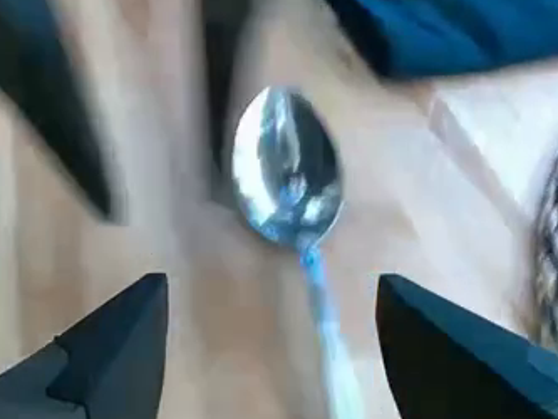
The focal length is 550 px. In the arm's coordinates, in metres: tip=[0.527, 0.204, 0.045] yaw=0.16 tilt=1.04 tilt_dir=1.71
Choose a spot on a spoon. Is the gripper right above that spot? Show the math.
Spoon: pixel (294, 191)
Where the gripper would land: (263, 400)
Error right in the picture ≈ 0.011 m
Error up in the picture ≈ 0.061 m
Picture right, in the arm's axes = (cos(yaw), sin(yaw)) = (cos(0.16), sin(0.16)) = (0.987, 0.159)
Picture up, in the arm's axes = (-sin(yaw), cos(yaw)) = (-0.159, 0.987)
Move = error right × picture right + error up × picture up = 0.011 × (0.987, 0.159) + 0.061 × (-0.159, 0.987) = (0.001, 0.062) m
New position = tip + move = (0.527, 0.204) + (0.001, 0.062) = (0.528, 0.266) m
Distance to move = √(0.001² + 0.062²) = 0.062 m
Lined up (within 0.02 m)? 0.062 ≥ 0.02, so no
